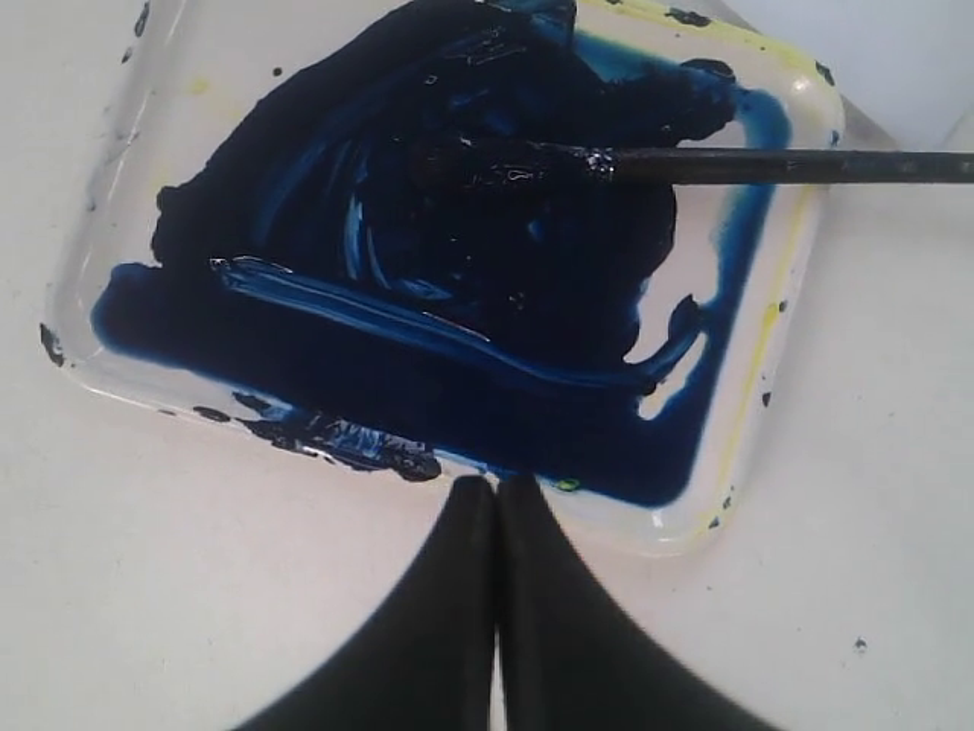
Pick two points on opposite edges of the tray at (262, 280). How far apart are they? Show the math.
Actual span ≈ 26.0 cm
Opposite edges: (110, 138), (787, 321)
Span in pixels = sqrt((787 - 110)^2 + (321 - 138)^2) = 701 px
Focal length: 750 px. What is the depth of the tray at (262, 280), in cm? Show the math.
Distance from the camera = focal length * actual span / span in pixels = 750 * 26.0 / 701 = 27.8 cm
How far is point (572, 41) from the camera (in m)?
0.289
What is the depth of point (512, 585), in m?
0.088
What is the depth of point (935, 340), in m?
0.285
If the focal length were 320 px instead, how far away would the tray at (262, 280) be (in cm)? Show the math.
Distance from the camera = focal length * actual span / span in pixels = 320 * 26.0 / 701 = 11.9 cm
